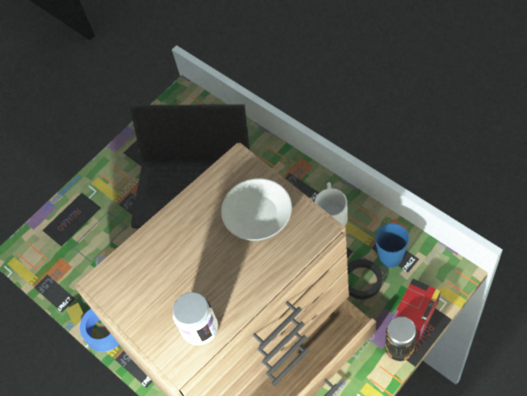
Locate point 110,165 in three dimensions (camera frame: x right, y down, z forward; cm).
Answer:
(-44.1, -9.4, 229.0)

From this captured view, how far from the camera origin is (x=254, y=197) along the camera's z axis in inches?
66.74

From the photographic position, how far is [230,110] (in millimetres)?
2115

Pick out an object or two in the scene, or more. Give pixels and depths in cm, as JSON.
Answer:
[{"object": "box", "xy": [418, 304], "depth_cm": 190.3}]

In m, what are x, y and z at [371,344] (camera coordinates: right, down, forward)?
(0.264, 0.357, 1.935)

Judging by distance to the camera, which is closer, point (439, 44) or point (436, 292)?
point (436, 292)

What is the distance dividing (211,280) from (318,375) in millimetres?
400

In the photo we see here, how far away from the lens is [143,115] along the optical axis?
2.157 metres

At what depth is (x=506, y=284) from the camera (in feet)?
9.668

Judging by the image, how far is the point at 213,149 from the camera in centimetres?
220.8

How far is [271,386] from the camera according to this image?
1.899m

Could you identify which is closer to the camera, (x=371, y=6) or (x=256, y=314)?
(x=256, y=314)

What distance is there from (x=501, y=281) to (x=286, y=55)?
1402 millimetres

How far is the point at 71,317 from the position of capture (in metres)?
2.024

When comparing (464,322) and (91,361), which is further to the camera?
(91,361)

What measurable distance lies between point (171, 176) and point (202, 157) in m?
0.104

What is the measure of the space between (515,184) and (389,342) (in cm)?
154.6

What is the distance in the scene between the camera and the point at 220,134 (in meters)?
2.170
